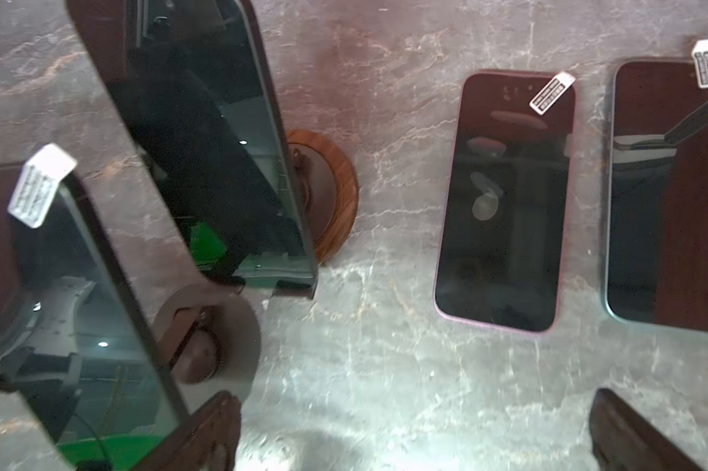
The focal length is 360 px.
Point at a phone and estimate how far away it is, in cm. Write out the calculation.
Position in the image: (497, 275)
Opposite edges: (492, 324), (522, 72)
Apparent span = √((522 − 492)² + (324 − 72)²) = 254 px
Physical span ≈ 14.7 cm
Depth = focal length × physical span / apparent span = 360 × 14.7 / 254 = 20.8 cm
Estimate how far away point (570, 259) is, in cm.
21.6
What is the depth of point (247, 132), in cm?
15.2
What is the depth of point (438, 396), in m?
0.213
